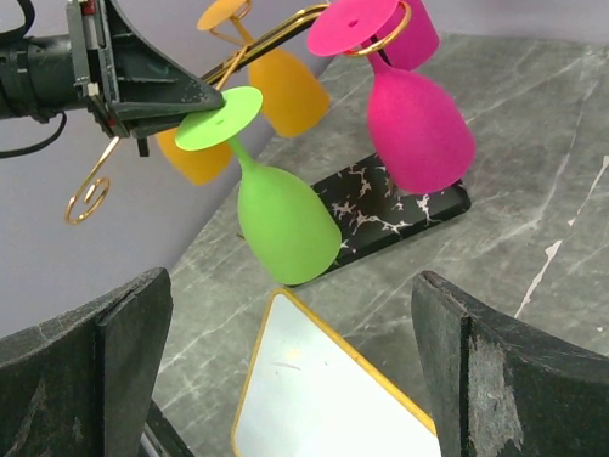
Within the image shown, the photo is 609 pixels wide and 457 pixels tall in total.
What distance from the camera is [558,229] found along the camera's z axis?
1.628 ft

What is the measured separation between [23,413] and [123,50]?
35.1 centimetres

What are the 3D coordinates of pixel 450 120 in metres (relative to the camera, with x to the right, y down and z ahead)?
(0.124, -0.092, 0.404)

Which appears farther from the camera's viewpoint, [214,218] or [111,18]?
[214,218]

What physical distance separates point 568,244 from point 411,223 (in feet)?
0.554

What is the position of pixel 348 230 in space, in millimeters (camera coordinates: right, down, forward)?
(56, 2, 615)

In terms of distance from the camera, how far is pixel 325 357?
16.29 inches

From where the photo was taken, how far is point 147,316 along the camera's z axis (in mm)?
123

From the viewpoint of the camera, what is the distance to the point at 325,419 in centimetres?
41.3

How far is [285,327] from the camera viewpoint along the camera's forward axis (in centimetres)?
45.8

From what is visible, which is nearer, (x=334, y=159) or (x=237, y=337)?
(x=237, y=337)

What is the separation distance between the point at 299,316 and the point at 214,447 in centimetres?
25.0

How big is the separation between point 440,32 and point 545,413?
30.88 inches

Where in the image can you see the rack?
(313, 16)

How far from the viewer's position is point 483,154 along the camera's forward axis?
1.941 feet

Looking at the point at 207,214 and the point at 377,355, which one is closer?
the point at 377,355

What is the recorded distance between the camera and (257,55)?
438 mm

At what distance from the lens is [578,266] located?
18.40 inches
